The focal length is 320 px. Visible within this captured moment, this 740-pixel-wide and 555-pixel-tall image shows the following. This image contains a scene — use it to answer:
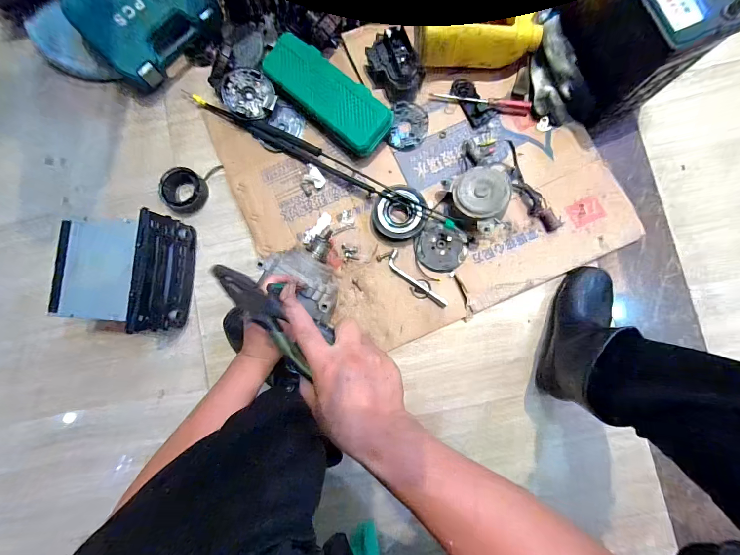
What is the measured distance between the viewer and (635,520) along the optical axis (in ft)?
1.915

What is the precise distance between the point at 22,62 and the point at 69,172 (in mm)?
313

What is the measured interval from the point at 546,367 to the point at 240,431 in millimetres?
521

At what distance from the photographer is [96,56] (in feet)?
2.382

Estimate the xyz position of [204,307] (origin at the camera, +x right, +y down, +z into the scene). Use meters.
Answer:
(-0.339, 0.061, 0.654)

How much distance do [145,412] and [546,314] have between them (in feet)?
2.634

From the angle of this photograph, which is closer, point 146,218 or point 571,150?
point 146,218

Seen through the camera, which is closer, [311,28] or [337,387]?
[337,387]

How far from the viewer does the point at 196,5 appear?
667 mm

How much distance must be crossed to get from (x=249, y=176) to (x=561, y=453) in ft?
2.688

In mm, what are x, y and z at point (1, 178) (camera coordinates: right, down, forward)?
(-870, -235, 756)

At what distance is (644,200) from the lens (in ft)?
2.089

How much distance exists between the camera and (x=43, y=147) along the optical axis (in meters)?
0.742

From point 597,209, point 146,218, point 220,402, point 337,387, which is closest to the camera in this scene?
point 337,387

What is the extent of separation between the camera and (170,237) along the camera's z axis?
1.958ft

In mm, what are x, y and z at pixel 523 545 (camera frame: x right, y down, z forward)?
(107, 187, 224)

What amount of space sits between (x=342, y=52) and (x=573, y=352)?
2.404ft

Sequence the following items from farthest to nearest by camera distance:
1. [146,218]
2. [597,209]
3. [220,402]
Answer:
1. [597,209]
2. [146,218]
3. [220,402]

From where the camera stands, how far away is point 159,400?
63.5cm

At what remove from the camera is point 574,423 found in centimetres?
59.6

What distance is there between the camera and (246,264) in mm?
656

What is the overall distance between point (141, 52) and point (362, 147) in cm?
53.3

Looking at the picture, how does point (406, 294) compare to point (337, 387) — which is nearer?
point (337, 387)
